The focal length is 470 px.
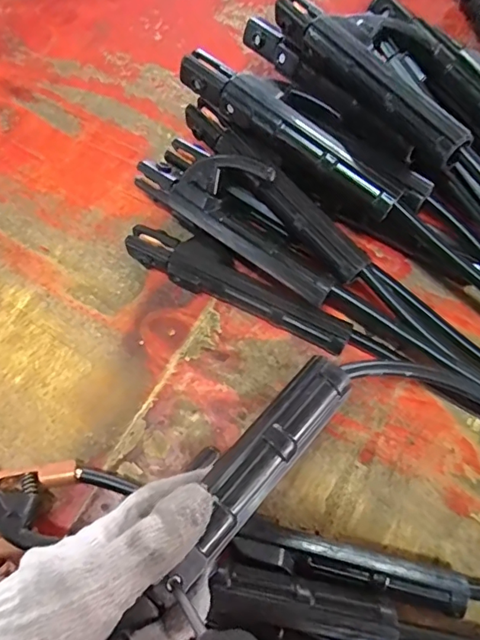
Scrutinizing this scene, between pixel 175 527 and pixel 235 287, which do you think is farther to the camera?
pixel 235 287

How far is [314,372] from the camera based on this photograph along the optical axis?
27.5 centimetres

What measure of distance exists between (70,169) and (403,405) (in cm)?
36.5

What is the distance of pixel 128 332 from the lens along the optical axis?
0.391 metres

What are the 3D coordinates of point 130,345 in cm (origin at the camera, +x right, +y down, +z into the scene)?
(-9.1, 2.1, 38.8)

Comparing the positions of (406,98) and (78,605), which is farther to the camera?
(406,98)

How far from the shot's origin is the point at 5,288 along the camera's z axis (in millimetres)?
405

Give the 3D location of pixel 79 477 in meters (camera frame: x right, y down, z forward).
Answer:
(-0.116, 0.114, 0.340)

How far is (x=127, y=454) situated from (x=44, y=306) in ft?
0.480

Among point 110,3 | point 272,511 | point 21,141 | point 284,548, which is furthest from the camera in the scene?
point 110,3

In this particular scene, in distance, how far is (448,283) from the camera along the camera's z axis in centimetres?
40.2

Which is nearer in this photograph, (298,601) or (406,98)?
(298,601)

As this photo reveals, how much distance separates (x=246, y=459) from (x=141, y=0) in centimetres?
51.6

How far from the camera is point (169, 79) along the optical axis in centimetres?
47.9

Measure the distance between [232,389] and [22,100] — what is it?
0.368m

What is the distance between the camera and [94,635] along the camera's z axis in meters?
0.203

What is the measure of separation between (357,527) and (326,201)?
0.846 feet

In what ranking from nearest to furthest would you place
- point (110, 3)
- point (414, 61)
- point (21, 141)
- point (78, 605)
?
point (78, 605) < point (414, 61) < point (21, 141) < point (110, 3)

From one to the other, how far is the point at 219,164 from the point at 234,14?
26.0cm

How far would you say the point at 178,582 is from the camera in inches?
8.92

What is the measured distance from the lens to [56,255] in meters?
0.415

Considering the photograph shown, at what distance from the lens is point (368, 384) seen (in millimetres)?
373

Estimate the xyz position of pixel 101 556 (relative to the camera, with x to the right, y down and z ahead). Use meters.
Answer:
(-0.063, 0.108, 0.215)
